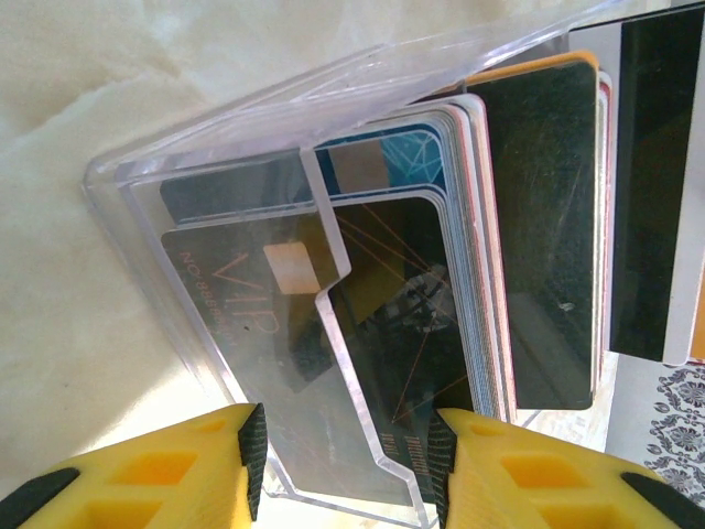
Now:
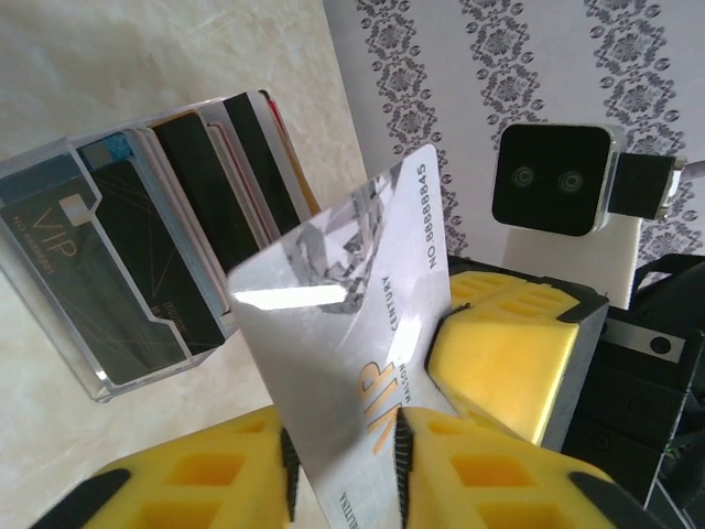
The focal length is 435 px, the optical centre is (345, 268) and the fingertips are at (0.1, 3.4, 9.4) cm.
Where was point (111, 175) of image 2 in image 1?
[381, 223]
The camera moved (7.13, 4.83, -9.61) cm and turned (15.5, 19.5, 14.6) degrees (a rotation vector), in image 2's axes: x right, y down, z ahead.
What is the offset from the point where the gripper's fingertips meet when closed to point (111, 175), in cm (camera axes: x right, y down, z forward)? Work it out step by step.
In image 1: (381, 223)
Lens distortion: small
With the camera's turn undone = (381, 223) rotated by (-15.5, -19.5, -14.6) degrees = (233, 354)
Parallax in y = 354 - 175 = 179 px
Pixels from centre = 354 - 268 = 86 px
Depth = (focal length * move down - pixels from centre * move ahead) / parallax = (435 * 4.83 - 86 * (-9.61)) / 179 = (2101.05 - (-826.46)) / 179 = 2927.51 / 179 = 16.4 cm
Right of the camera = (x - centre x) * depth / focal length = (111 - 345) * 16.4 / 435 = -8.8 cm
Down from the camera = (y - centre y) * depth / focal length = (175 - 268) * 16.4 / 435 = -3.5 cm
Offset = (right, down, depth) - fingertips = (-8.8, -3.5, 16.4) - (0.1, 3.4, 9.4) = (-8.9, -6.9, 7.0) cm
Would closing now pinch that exact spot? no
